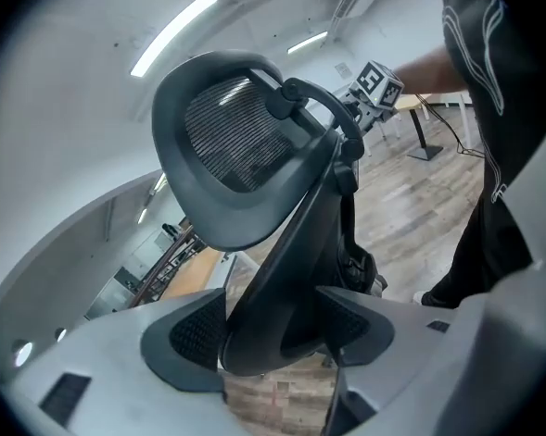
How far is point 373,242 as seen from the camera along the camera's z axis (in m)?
1.160

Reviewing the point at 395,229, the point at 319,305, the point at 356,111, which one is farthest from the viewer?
the point at 395,229

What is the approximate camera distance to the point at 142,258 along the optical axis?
175.56 inches

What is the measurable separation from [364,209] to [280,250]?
1797 millimetres

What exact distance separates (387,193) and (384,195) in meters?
0.057

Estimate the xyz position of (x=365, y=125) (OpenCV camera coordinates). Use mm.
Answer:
(207, -208, 248)

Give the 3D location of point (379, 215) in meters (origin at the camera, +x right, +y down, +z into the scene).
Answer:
(1.156, -0.035, 1.315)

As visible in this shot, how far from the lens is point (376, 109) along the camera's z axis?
0.222m

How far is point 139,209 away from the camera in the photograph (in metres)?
4.342

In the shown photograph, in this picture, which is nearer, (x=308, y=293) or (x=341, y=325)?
(x=341, y=325)

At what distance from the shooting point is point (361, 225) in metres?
1.390

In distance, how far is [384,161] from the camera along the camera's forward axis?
1.901 metres

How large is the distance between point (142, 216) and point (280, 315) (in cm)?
697.4

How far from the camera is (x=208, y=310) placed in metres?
0.058

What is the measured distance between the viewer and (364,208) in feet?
5.016

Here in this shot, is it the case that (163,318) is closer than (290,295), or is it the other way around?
(163,318)

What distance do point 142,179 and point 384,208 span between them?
11.529 ft

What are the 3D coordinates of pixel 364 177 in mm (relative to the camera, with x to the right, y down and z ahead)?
(1452, -652, 1960)

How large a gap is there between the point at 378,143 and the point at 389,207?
2138 millimetres

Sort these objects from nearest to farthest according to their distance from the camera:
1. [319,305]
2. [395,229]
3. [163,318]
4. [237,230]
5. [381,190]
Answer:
1. [163,318]
2. [319,305]
3. [237,230]
4. [395,229]
5. [381,190]

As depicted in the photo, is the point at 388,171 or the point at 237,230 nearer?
the point at 237,230

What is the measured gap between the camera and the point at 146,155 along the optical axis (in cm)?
197.0

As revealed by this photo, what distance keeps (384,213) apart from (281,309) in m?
1.708
